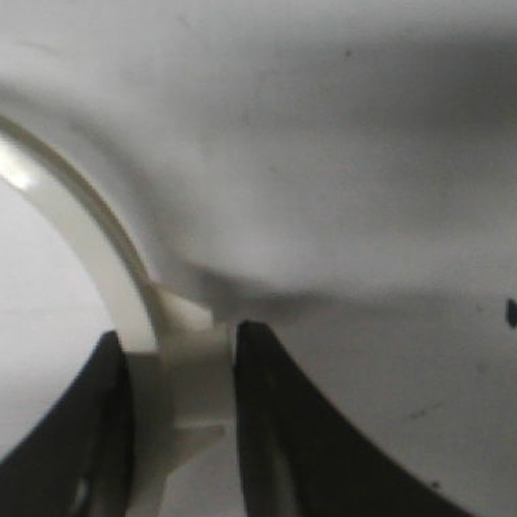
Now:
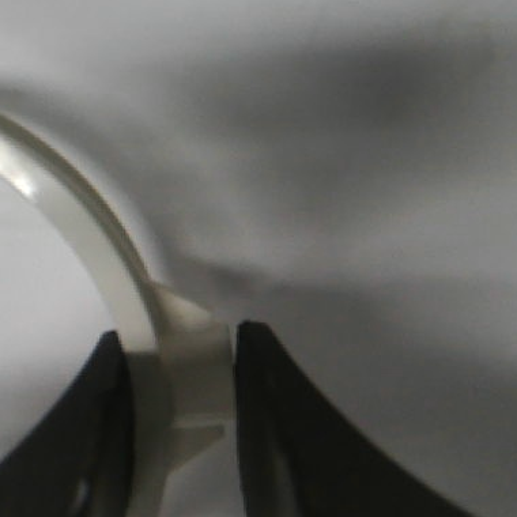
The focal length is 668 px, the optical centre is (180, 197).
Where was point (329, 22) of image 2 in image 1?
out of view
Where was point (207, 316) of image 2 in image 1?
moved
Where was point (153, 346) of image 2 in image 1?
moved
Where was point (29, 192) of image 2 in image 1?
moved
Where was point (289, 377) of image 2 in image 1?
on the gripper
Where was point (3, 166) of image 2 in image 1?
moved
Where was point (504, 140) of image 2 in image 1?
out of view
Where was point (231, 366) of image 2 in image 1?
on the gripper
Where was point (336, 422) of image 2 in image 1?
on the gripper
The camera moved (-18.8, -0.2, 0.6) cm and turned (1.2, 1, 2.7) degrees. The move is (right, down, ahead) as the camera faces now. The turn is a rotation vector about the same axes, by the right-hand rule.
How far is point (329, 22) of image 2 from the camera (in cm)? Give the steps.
Match in image 1: out of view, so can't triangulate
Estimated depth ≈ 13.6 cm
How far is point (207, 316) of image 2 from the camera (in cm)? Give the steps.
Match in image 1: it moved, so can't triangulate
Estimated depth ≈ 11.0 cm
